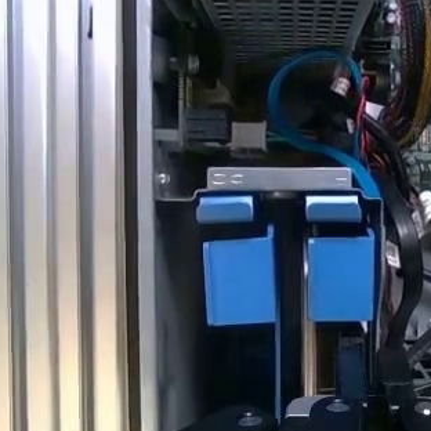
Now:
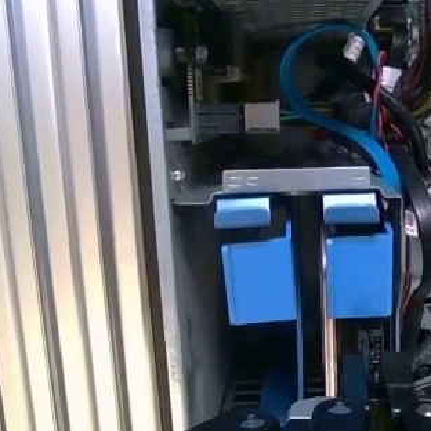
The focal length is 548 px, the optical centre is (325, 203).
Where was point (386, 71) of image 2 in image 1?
[369, 105]
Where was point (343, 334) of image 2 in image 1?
[323, 343]
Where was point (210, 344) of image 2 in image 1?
[186, 364]
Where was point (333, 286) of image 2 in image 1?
[315, 286]
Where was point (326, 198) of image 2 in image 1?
[309, 198]
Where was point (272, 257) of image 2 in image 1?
[253, 256]
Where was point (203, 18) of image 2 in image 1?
[197, 33]
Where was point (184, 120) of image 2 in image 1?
[173, 124]
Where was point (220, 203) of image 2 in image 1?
[203, 200]
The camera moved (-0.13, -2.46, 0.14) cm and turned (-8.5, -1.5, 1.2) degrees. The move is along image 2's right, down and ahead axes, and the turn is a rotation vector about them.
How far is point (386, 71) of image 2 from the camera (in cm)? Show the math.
In image 1: (369, 105)
Lens distortion: small
Corrected for the turn = (369, 105) rotated by (8.5, 1.5, -1.2) degrees = (382, 17)
Shift in y = 17 - 71 = -54 px
Pixels from centre = 17 - 203 = -186 px
Depth = (focal length * move down - pixels from centre * move ahead) / shift = (548 * (-2.46) - (-186) * 0.14) / (-54) = (-1348.08 - (-26.04)) / (-54) = -1322.04 / (-54) = 24.5 cm
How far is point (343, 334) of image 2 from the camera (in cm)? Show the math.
In image 1: (323, 343)
Lens distortion: small
Corrected for the turn = (323, 343) rotated by (8.5, 1.5, -1.2) degrees = (339, 259)
Shift in y = 259 - 334 = -75 px
Pixels from centre = 259 - 203 = 56 px
Depth = (focal length * move down - pixels from centre * move ahead) / shift = (548 * (-2.46) - 56 * 0.14) / (-75) = (-1348.08 - 7.84) / (-75) = -1355.92 / (-75) = 18.1 cm
